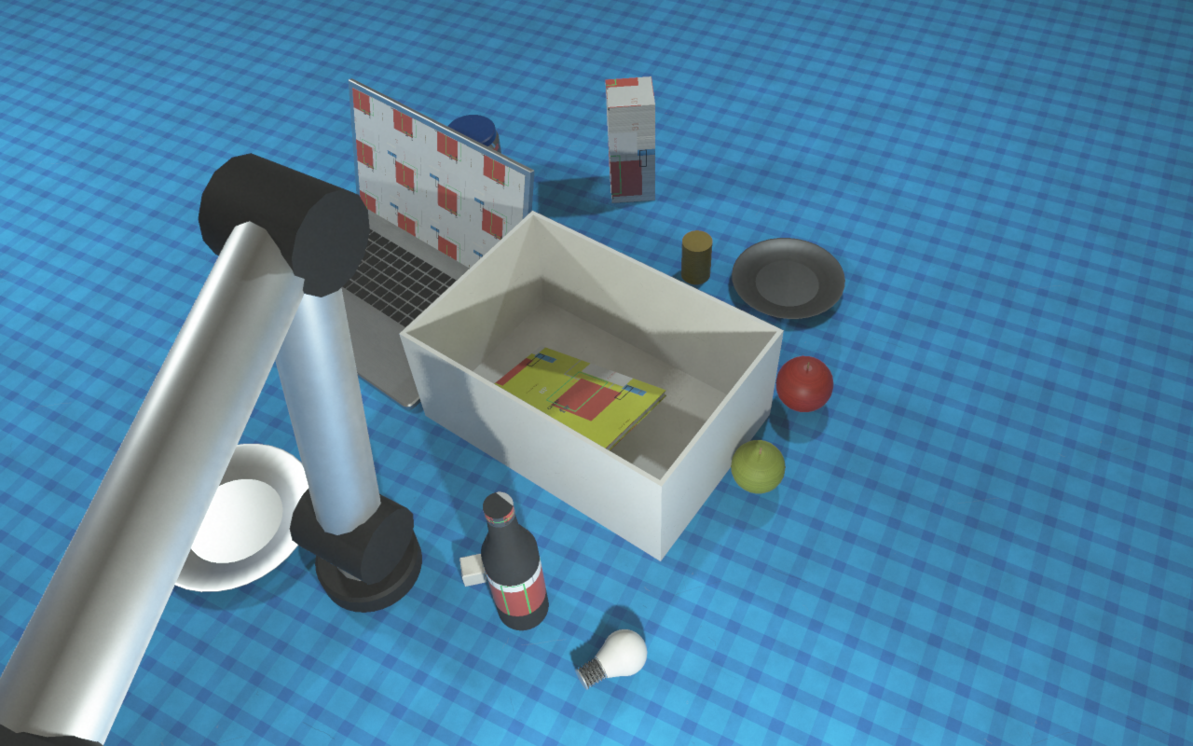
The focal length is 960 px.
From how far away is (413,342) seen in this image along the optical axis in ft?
3.766

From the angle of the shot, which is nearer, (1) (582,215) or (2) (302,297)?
(2) (302,297)

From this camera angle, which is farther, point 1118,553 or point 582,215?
point 582,215

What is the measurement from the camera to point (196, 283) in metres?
1.465

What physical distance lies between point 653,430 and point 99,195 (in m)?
1.043

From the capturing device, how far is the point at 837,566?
44.31 inches

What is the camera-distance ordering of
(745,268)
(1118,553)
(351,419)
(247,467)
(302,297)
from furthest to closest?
(745,268) → (247,467) → (1118,553) → (351,419) → (302,297)

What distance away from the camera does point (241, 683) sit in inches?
42.17

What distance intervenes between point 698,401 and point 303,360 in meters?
0.584

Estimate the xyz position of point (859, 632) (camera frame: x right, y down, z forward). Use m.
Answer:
(0.296, 0.292, 1.074)

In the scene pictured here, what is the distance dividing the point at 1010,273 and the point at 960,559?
491 mm

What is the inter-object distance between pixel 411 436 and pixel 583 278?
0.315m

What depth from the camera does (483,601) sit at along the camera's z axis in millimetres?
1119

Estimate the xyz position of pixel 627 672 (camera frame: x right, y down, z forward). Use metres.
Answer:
(0.034, 0.323, 1.029)

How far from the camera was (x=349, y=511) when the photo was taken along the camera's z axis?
100.6 cm

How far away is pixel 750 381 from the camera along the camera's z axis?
1.112m

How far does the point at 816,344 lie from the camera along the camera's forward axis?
4.376 feet
